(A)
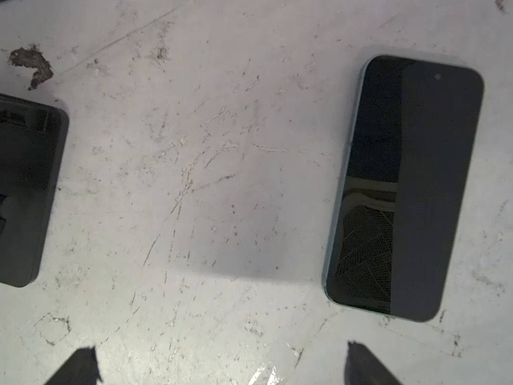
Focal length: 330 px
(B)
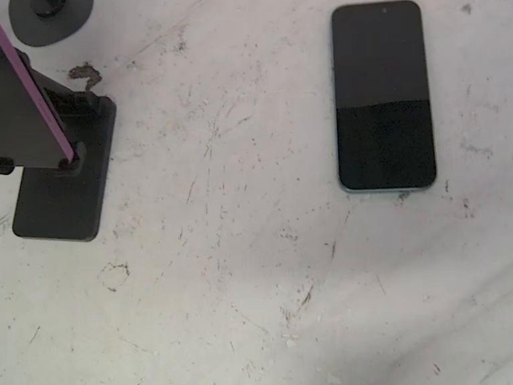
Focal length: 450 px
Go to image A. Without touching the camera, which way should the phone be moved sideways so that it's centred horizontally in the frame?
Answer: Left
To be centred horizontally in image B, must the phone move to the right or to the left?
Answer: Left
